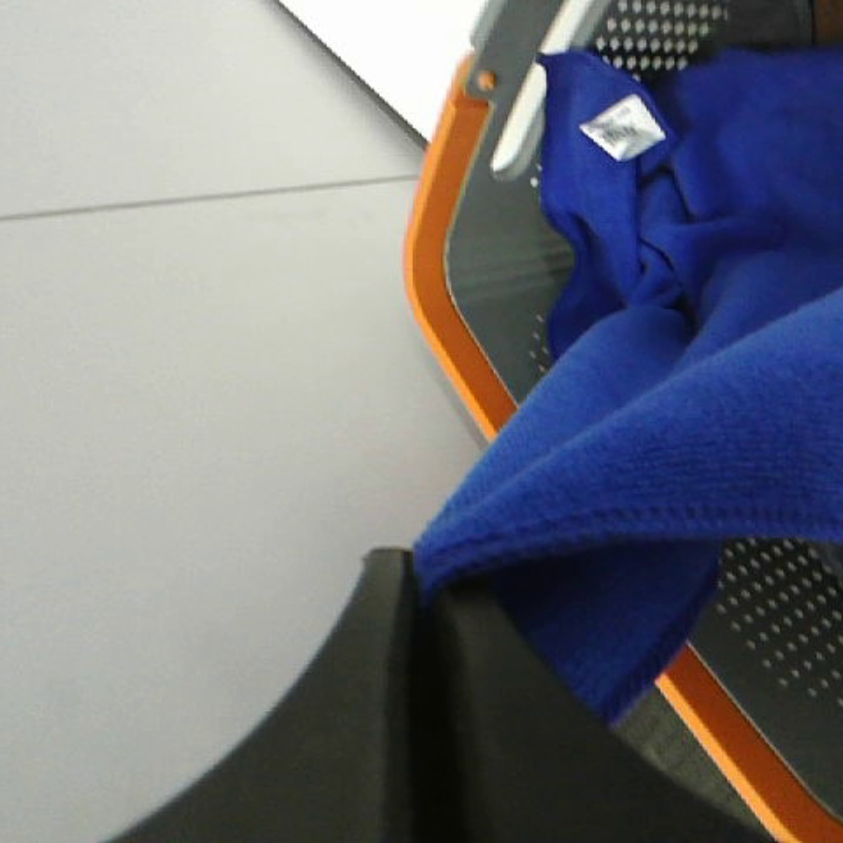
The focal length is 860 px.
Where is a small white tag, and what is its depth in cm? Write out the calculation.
Location: (624, 129)
Opposite edges: (608, 107), (637, 155)
Span in the image = √((637 − 608)² + (155 − 107)²) = 56 px
True span ≈ 2.9 cm
Distance from the camera = focal length × true span ÷ span in the image = 860 × 2.9 ÷ 56 = 44.5 cm
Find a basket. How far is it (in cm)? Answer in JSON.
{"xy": [441, 334], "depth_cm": 50.5}
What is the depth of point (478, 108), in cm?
45.9
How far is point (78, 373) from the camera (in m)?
0.53
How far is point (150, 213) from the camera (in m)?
0.65
